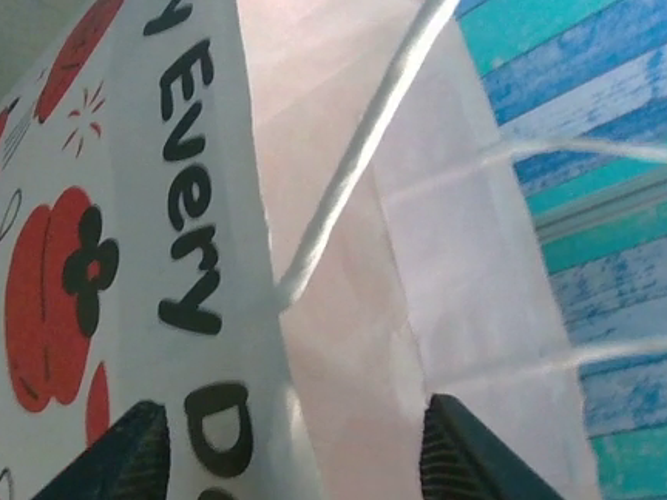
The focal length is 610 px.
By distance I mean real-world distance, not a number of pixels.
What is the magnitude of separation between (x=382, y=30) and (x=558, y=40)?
477 millimetres

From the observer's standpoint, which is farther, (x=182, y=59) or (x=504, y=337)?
(x=504, y=337)

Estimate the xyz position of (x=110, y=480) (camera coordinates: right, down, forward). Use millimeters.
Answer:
(-25, 26, 68)

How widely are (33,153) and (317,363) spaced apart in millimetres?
135

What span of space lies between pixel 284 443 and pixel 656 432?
85.1cm

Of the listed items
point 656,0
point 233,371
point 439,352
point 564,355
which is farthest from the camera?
point 656,0

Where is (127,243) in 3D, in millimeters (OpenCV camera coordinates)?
(-45, -2, 129)

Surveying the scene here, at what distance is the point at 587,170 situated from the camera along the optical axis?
86.6cm

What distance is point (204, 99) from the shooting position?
119 millimetres

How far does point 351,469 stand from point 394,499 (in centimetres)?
1.9

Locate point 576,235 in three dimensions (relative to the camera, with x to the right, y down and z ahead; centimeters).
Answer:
(37.3, -2.4, 95.4)

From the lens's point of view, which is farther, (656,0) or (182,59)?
(656,0)

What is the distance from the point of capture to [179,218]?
0.385 feet

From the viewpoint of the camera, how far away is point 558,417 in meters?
0.19

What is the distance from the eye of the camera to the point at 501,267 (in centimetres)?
21.2

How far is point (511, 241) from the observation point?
8.32 inches

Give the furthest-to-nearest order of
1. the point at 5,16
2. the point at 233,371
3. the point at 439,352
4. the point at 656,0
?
1. the point at 656,0
2. the point at 5,16
3. the point at 439,352
4. the point at 233,371

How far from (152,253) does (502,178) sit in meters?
0.14

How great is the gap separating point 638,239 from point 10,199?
0.90 m

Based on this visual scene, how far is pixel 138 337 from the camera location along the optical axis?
0.394 feet

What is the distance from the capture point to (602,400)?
85.6cm

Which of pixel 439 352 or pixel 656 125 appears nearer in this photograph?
pixel 439 352

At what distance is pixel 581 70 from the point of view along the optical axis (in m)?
0.68
